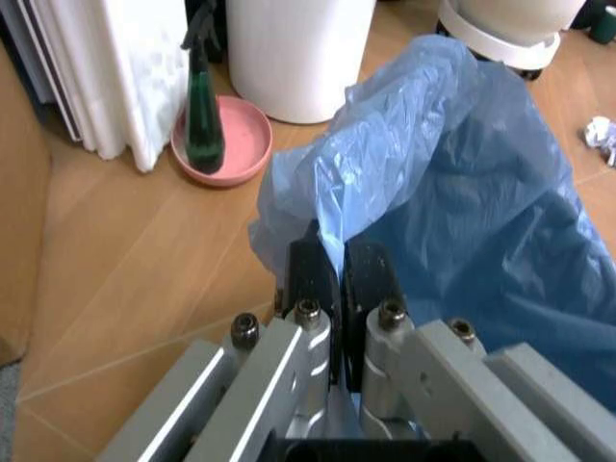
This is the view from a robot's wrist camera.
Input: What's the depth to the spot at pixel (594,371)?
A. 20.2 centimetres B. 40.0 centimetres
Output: A. 20.2 centimetres
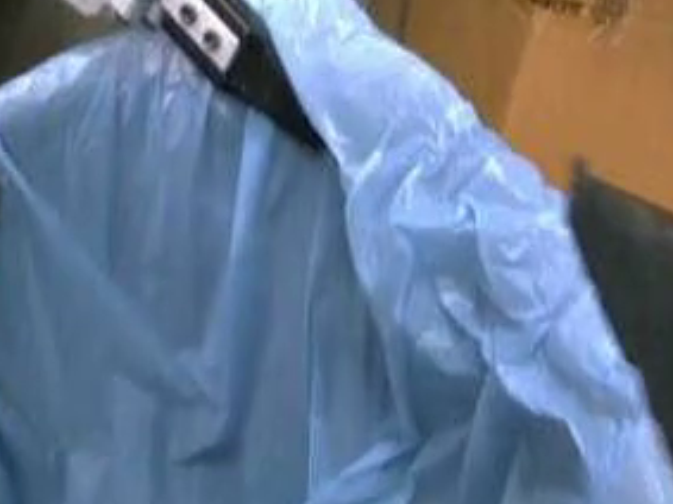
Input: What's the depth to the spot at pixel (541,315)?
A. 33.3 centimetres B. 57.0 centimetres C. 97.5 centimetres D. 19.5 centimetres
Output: D. 19.5 centimetres
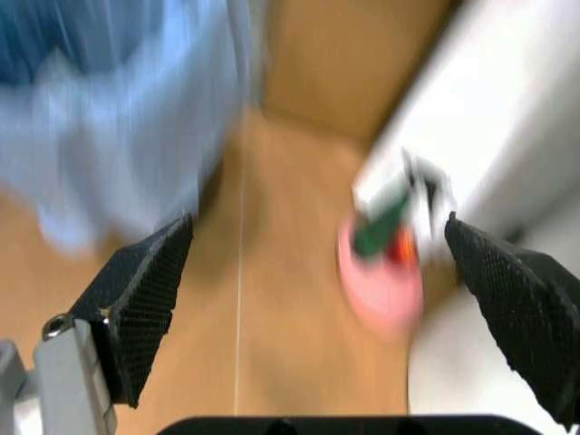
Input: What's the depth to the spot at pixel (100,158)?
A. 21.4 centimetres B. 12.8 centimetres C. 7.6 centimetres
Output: A. 21.4 centimetres
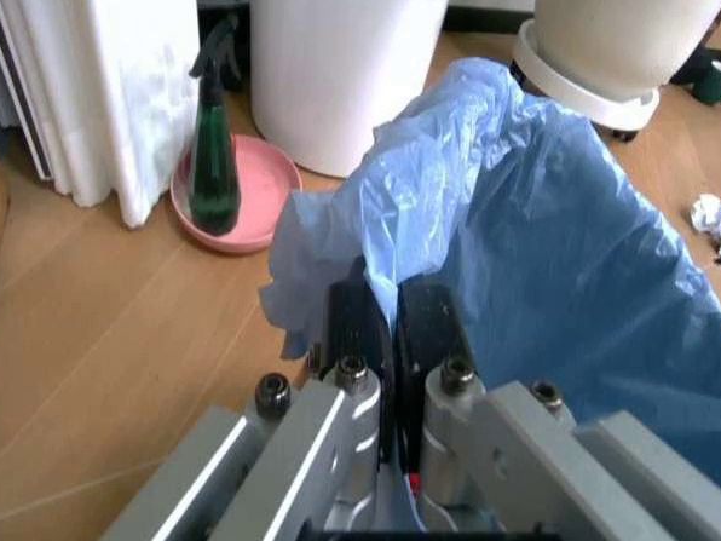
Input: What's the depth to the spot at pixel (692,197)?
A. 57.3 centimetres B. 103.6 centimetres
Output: B. 103.6 centimetres
